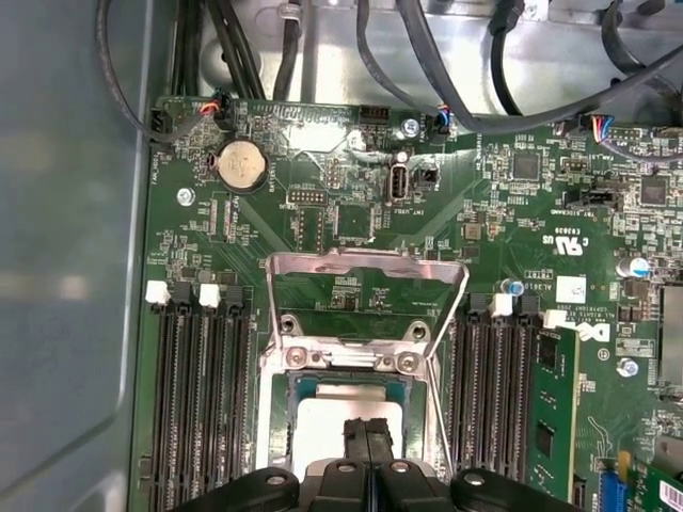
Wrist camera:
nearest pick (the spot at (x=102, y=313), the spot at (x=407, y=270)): the spot at (x=102, y=313)
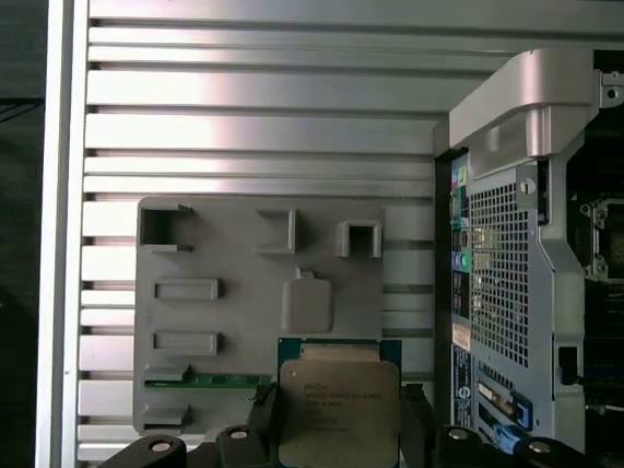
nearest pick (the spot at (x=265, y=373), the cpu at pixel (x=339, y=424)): the cpu at pixel (x=339, y=424)
